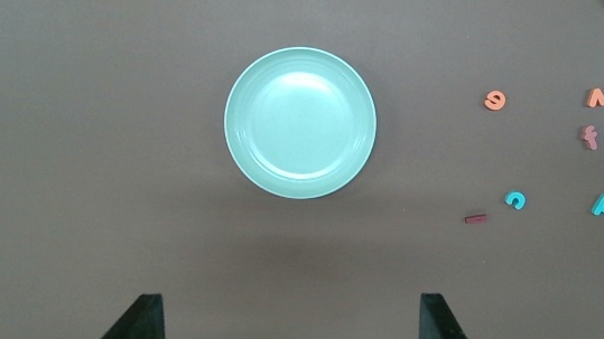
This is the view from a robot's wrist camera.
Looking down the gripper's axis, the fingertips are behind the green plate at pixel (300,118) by 42 centimeters.
